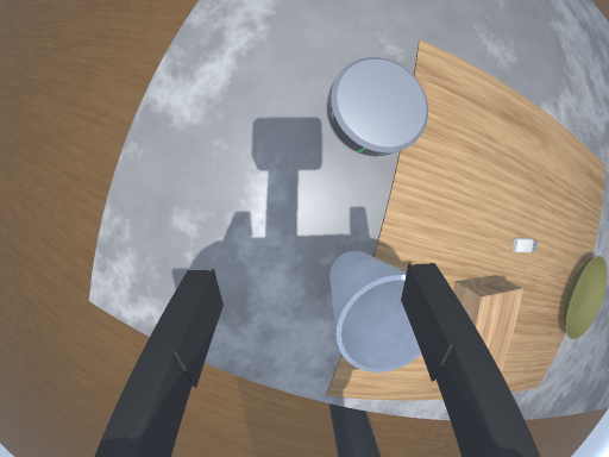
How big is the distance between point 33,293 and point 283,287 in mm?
1478

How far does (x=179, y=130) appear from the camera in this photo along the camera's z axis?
0.754 feet

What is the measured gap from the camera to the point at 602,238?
0.272 metres

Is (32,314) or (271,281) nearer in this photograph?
(271,281)

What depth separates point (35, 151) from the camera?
0.772m

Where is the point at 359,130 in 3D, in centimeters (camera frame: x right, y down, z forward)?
(4.3, -7.6, 20.1)

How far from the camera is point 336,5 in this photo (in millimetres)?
217

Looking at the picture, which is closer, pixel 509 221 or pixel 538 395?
pixel 509 221

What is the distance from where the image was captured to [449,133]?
0.779 feet

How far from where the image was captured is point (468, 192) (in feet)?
0.809

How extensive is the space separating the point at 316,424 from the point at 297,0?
4.414 ft

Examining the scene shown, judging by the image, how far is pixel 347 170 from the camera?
0.242m

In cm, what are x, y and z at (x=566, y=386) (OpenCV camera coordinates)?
(55.5, 33.4, 31.8)

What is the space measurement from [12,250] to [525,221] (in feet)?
6.060

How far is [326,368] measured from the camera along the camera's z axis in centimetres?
27.0

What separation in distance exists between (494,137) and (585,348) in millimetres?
504

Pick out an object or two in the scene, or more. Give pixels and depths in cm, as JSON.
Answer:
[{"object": "block", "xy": [491, 311], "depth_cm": 21.3}, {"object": "USB stick", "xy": [525, 245], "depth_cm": 25.0}, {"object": "cup", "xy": [372, 314], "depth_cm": 21.4}, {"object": "bowl", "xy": [584, 296], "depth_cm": 27.7}, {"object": "can", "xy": [377, 107], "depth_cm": 19.8}]
